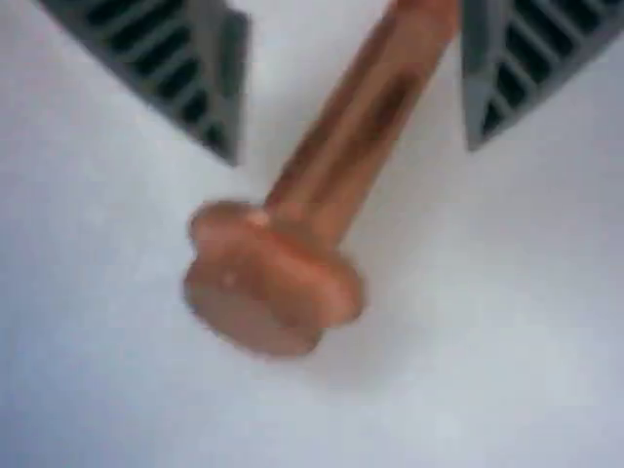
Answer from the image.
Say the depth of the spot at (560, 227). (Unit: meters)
approximately 0.152 m

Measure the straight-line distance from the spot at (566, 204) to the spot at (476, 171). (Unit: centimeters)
approximately 3.2 cm

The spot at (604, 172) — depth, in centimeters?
approximately 14.3 cm

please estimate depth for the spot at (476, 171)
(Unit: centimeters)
approximately 14.8 cm

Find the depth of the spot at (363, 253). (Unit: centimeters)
approximately 16.4 cm

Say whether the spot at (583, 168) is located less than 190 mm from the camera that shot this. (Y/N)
Y

